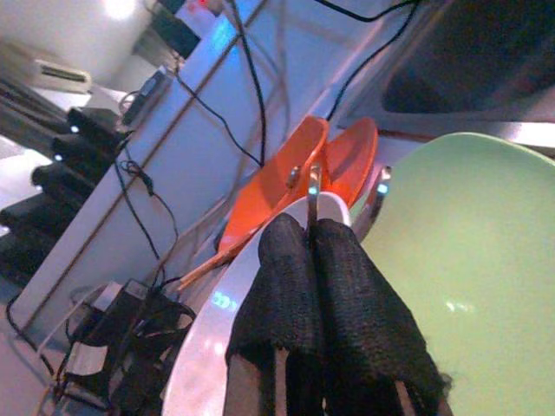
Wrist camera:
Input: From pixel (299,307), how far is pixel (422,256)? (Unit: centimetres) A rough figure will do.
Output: Around 16 cm.
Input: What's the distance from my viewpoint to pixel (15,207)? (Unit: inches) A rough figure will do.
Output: Around 23 in.
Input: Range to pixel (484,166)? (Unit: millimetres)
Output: Around 194 mm.
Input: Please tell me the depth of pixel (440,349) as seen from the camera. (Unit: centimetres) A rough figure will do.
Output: Around 15 cm.
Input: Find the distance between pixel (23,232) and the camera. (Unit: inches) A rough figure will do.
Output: Around 23 in.
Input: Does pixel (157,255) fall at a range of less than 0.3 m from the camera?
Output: Nope.
